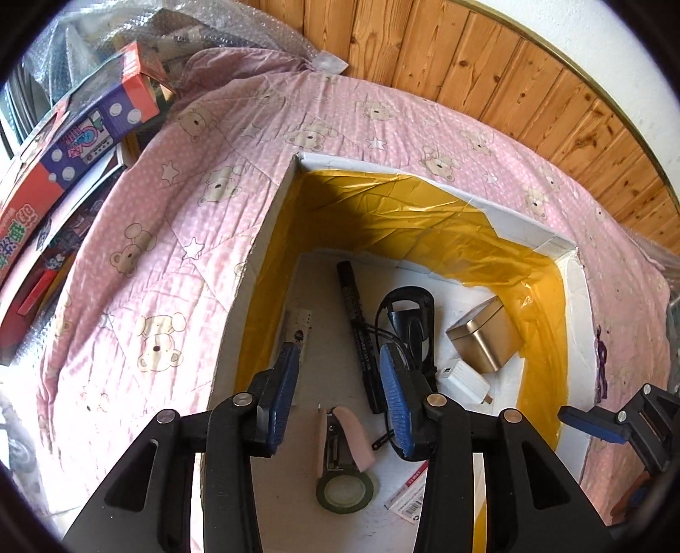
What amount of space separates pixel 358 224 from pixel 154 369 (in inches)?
8.73

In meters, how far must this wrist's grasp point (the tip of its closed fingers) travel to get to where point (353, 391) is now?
0.093

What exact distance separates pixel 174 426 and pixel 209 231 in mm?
224

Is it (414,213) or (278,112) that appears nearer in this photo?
(414,213)

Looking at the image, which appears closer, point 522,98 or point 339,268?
point 339,268

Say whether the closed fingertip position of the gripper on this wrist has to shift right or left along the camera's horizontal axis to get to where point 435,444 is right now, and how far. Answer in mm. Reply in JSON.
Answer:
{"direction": "right", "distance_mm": 28}

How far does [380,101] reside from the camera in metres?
0.353

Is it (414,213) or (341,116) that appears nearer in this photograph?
(414,213)

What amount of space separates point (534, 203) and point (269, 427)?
448 millimetres

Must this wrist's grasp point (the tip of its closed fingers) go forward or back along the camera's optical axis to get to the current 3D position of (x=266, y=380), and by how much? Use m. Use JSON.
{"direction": "back", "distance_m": 0.042}

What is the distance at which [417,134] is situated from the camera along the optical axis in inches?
12.97

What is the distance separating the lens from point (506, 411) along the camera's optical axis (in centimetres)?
6.5

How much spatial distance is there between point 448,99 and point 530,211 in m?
0.257

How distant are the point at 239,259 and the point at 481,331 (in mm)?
225

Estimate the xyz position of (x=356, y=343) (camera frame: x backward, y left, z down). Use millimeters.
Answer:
(-212, -16, 50)

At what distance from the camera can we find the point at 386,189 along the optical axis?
0.491 feet

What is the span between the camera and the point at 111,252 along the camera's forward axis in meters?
0.194

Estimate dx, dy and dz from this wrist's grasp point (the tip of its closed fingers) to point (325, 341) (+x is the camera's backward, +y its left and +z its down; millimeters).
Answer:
(-85, 9, 15)

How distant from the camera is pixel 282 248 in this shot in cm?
16.4

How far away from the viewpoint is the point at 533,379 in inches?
6.59

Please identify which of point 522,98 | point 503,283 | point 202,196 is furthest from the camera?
point 522,98

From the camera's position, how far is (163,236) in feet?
0.783

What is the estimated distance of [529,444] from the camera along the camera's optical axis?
1.94 inches

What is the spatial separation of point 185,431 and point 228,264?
19.2 cm

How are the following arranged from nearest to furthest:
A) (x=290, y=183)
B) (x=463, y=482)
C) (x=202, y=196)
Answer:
(x=463, y=482) → (x=290, y=183) → (x=202, y=196)

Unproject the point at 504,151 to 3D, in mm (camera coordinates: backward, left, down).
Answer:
(-345, -292, -227)

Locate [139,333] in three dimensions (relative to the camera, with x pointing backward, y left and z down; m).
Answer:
(-0.201, 0.193, 0.050)
